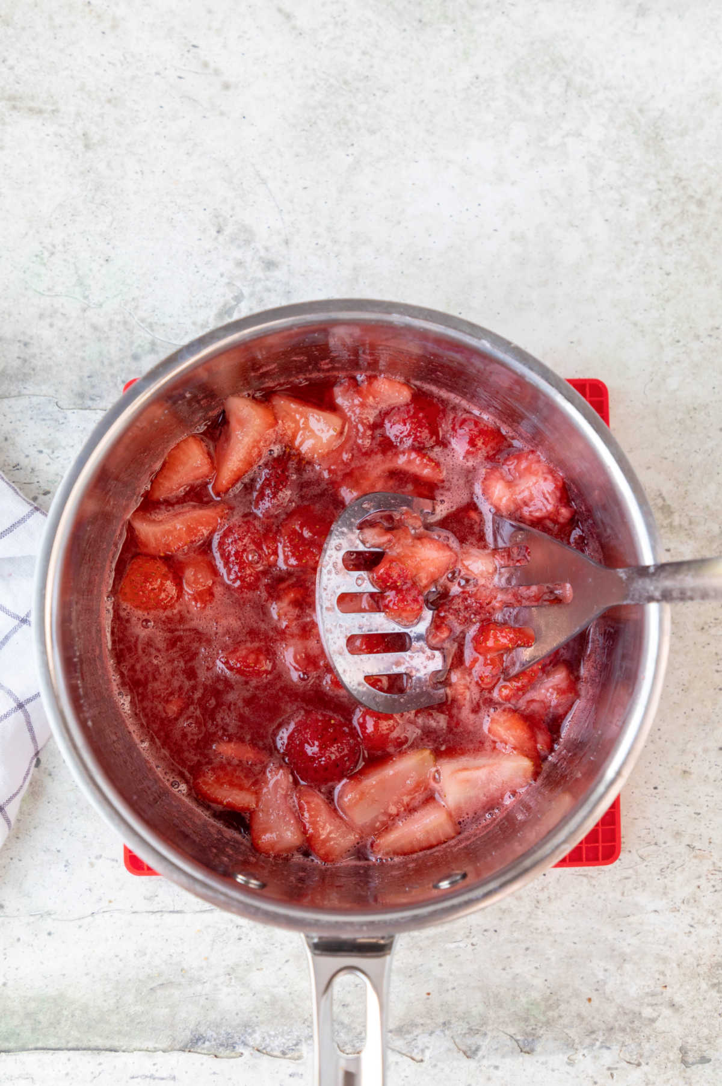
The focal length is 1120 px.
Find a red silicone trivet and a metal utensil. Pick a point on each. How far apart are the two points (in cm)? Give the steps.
Red silicone trivet: pixel (609, 825), depth: about 41.0 cm
Metal utensil: pixel (372, 621), depth: about 37.3 cm
Gap across the image: about 11.6 cm
Depth gap = 41.0 - 37.3 = 3.7 cm
Straight-line distance = sqrt(gap across the image^2 + depth gap^2) = sqrt(11.6^2 + 3.7^2) = 12.2 cm
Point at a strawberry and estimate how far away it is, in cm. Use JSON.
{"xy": [480, 781], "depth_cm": 38.0}
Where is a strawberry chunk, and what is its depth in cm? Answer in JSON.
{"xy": [385, 790], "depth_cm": 38.2}
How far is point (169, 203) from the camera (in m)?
0.425
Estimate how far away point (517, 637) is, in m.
0.373
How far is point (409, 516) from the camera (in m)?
0.383
